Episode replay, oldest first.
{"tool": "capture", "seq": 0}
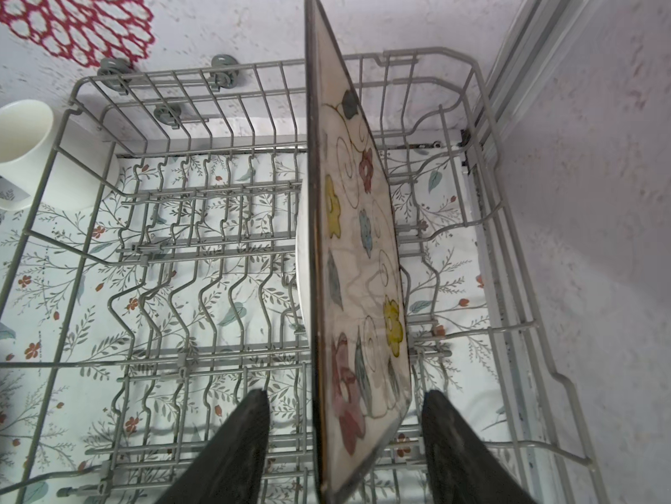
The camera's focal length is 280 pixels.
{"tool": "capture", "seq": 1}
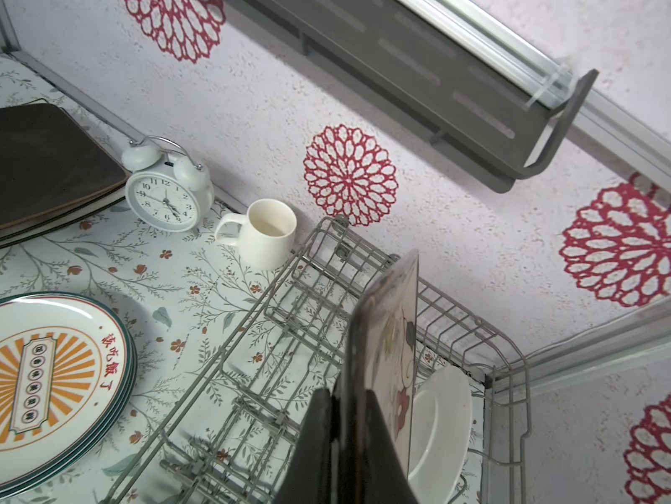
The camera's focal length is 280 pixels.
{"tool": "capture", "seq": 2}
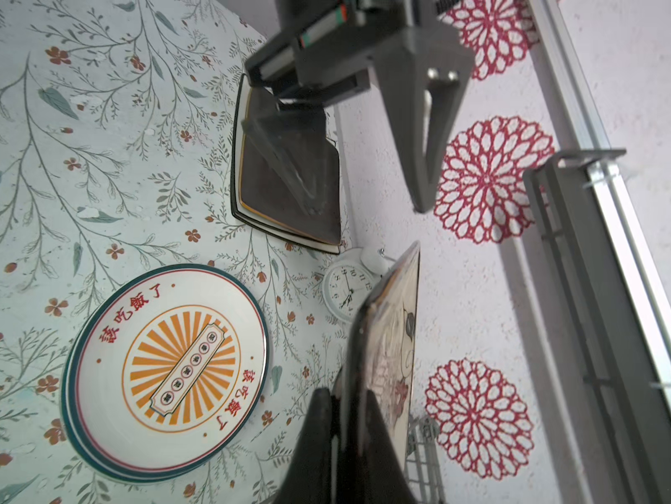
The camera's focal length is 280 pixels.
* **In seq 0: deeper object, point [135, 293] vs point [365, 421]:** Point [135, 293]
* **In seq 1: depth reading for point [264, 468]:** 35.3cm
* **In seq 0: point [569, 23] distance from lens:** 23.9cm
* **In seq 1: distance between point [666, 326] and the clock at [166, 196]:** 71.2cm
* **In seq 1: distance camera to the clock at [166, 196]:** 43.4cm
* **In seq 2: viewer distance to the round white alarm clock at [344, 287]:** 46.7cm
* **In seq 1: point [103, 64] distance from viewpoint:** 54.1cm
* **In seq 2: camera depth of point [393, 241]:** 59.5cm
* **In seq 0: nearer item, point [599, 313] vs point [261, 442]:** Point [261, 442]
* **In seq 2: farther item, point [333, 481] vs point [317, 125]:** Point [317, 125]
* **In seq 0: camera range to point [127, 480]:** 27.4cm
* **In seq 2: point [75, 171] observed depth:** 28.2cm
